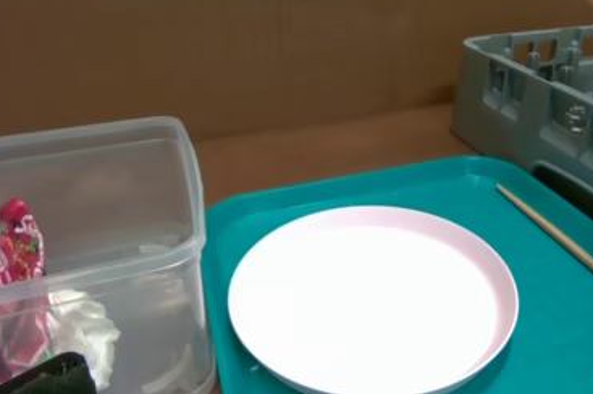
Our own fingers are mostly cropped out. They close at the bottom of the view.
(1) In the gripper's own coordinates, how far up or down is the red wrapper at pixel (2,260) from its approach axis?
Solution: 0.110 m down
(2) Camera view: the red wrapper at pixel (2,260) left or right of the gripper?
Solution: left
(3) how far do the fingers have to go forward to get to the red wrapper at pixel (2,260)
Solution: 0.208 m
